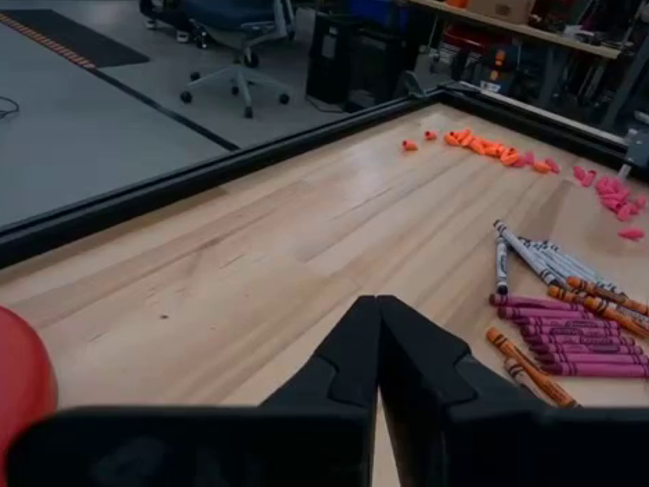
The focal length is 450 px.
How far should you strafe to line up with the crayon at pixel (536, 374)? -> Right by 117 mm.
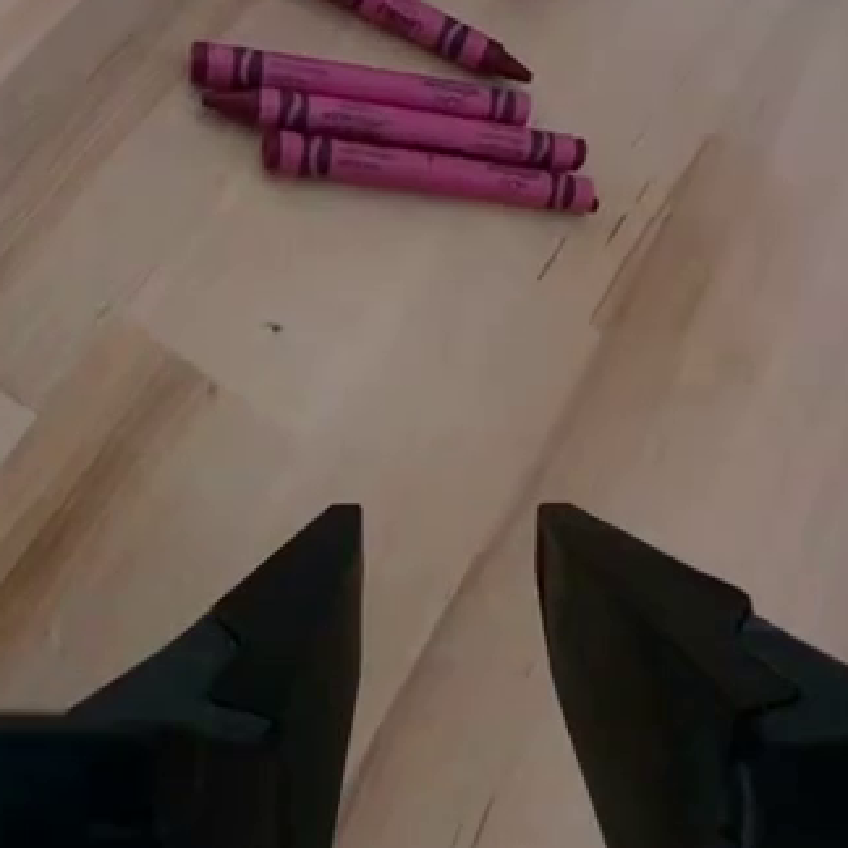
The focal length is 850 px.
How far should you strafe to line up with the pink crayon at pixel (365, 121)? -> Left by 15 mm.
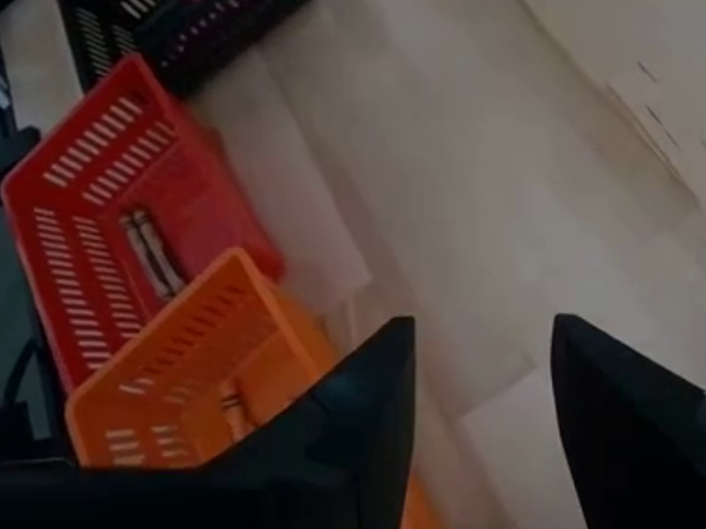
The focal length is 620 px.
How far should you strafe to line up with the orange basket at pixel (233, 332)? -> Left by 103 mm.
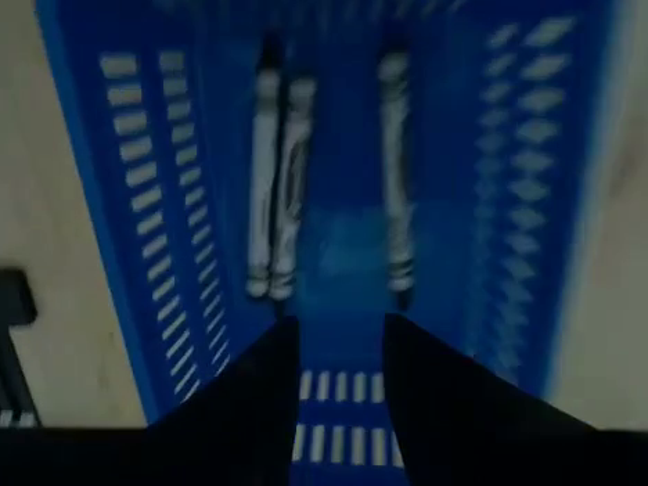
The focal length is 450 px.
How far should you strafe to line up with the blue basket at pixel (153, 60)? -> Left by 51 mm.
